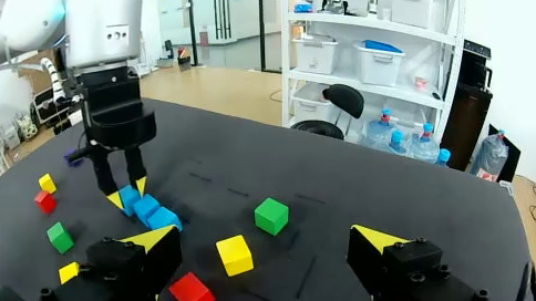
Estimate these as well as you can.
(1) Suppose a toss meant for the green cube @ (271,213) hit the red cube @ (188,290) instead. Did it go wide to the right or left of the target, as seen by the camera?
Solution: left
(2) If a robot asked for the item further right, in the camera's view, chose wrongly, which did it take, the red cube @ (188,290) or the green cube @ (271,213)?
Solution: the red cube
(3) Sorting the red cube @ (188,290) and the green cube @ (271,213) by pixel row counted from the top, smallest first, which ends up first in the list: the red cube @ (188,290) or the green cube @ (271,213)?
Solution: the green cube
